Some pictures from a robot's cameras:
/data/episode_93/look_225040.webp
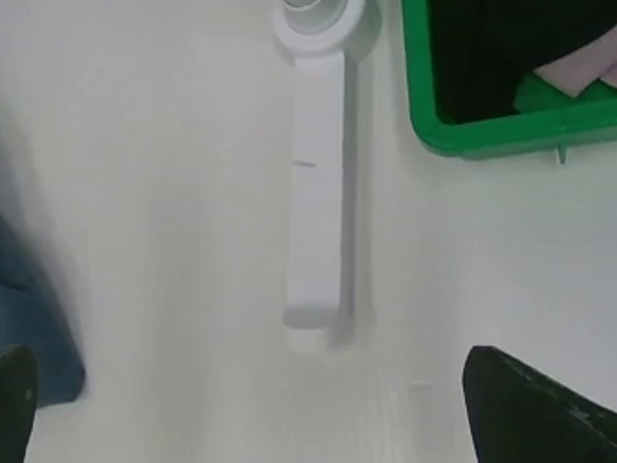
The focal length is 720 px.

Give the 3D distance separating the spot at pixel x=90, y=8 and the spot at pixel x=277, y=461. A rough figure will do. Looks like 320 mm.
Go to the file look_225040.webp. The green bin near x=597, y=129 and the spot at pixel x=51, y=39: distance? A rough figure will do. I'd say 355 mm.
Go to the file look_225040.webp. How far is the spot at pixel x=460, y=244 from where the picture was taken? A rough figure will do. The camera is 367 mm from the spot at pixel x=460, y=244.
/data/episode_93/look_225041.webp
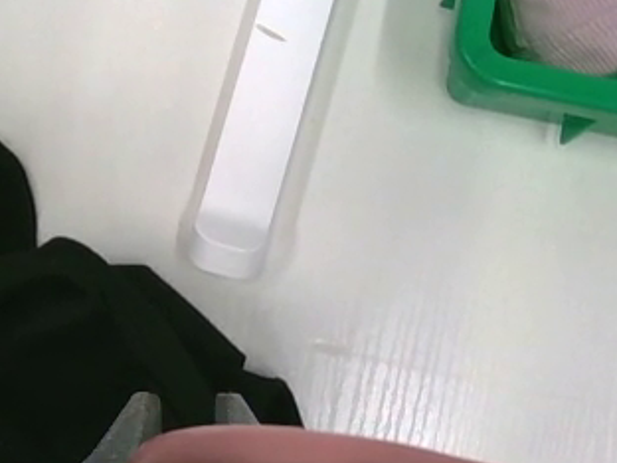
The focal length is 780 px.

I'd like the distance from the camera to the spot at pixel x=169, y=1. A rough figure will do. Roughly 336 mm from the viewpoint.
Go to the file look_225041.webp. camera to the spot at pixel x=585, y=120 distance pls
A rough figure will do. About 316 mm from the camera.
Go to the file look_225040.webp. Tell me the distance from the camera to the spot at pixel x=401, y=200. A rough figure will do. Roughly 382 mm.
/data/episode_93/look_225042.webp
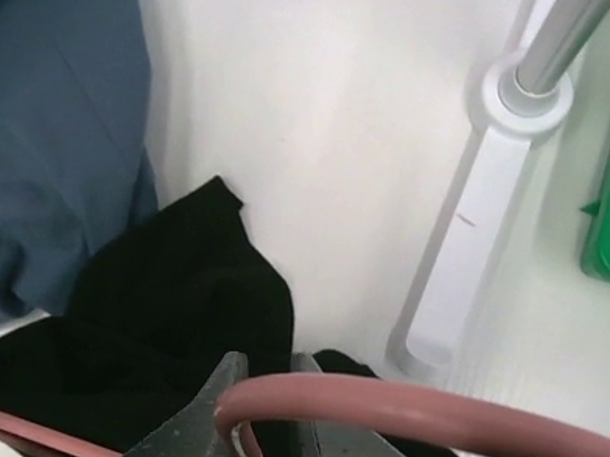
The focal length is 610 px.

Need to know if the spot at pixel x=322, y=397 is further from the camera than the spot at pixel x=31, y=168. No.
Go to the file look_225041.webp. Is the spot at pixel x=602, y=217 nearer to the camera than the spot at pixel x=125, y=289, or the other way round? I'd say the spot at pixel x=125, y=289.
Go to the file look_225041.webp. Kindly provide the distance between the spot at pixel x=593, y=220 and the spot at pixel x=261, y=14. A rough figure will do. I'd say 164 mm.
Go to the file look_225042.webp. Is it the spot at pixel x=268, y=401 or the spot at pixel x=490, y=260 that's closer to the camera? The spot at pixel x=268, y=401 is closer to the camera.
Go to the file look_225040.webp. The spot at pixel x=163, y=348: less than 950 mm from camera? Yes.
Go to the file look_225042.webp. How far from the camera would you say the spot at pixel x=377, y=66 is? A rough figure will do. Approximately 418 mm.
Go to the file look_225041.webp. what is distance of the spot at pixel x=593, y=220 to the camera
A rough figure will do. That's 346 mm.
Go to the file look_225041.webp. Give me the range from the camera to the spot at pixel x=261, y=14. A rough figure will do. Looks like 322 mm.
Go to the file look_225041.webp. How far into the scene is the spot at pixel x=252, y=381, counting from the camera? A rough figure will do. Maybe 293 mm.
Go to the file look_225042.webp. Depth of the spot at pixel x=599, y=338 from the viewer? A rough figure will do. Approximately 373 mm.
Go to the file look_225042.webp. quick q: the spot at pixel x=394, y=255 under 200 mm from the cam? No.
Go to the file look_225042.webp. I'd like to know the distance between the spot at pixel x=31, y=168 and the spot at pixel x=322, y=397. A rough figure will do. Somewhere around 332 mm.
